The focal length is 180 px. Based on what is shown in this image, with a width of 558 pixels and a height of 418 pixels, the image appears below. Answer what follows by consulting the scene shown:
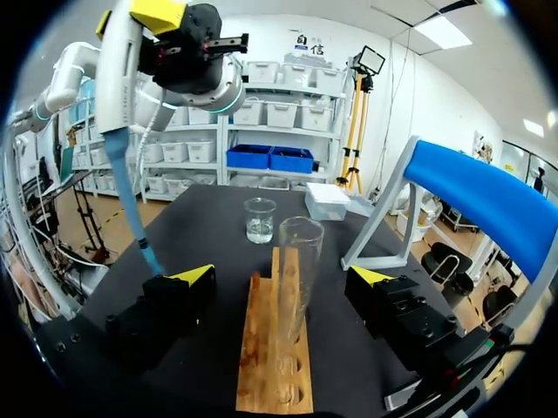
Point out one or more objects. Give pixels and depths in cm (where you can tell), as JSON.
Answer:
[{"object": "beaker", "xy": [259, 219]}, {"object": "rack", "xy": [272, 367]}, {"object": "white tip box", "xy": [326, 200], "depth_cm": 48.7}, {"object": "clear test tube", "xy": [298, 262]}]

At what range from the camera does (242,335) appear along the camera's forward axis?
200mm

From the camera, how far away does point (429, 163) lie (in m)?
0.20

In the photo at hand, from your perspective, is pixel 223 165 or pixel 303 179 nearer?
pixel 223 165

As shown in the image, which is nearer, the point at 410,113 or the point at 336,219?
the point at 336,219

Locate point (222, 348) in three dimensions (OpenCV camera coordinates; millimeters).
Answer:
(-78, 190, 175)

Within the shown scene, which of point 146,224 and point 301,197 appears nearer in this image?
point 301,197

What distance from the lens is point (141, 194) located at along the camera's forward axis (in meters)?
2.10

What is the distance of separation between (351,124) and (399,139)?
1283mm

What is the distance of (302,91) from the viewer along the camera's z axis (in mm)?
1532

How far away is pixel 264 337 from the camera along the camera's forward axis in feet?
0.60

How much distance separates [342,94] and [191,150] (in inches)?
63.98

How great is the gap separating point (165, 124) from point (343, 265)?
484 mm

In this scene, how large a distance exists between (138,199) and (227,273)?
2.58 metres

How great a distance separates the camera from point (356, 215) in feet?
1.80

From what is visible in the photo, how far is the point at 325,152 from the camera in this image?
88.28 inches

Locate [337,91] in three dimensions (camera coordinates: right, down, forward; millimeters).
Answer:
(525, -1068, 1470)

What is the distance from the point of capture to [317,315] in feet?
0.79
